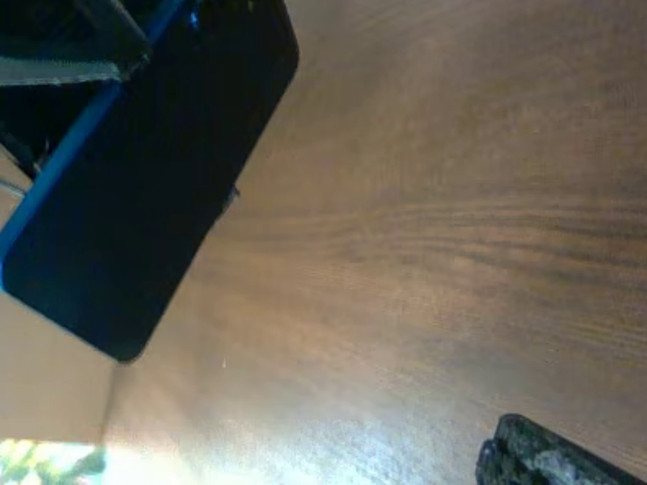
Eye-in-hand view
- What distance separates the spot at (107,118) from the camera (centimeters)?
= 15
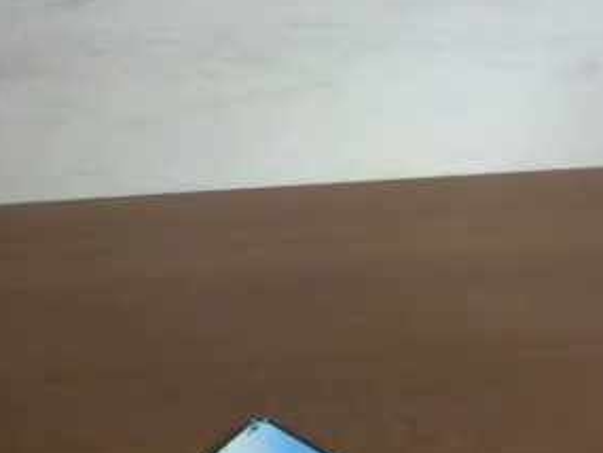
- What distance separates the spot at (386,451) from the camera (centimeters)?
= 35
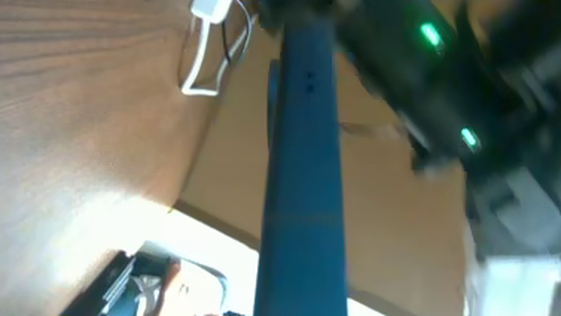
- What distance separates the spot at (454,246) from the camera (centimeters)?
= 94
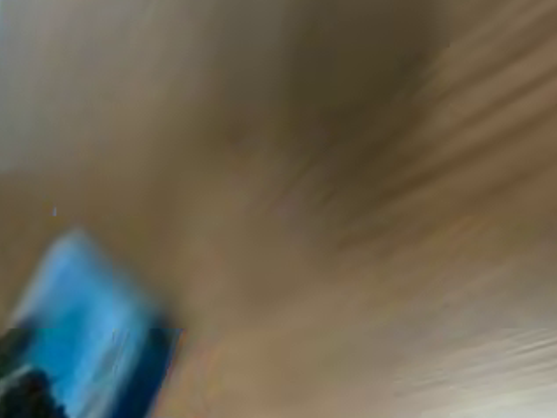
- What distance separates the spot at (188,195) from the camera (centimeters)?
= 38
